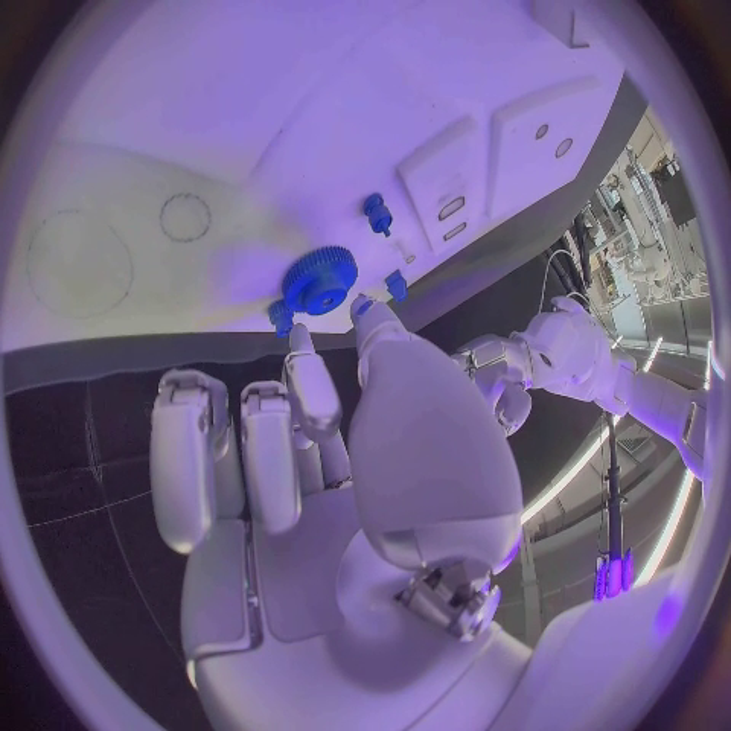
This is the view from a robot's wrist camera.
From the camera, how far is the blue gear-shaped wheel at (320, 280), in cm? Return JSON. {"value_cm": 13.8}
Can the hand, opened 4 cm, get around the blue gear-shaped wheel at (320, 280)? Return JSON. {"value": false}
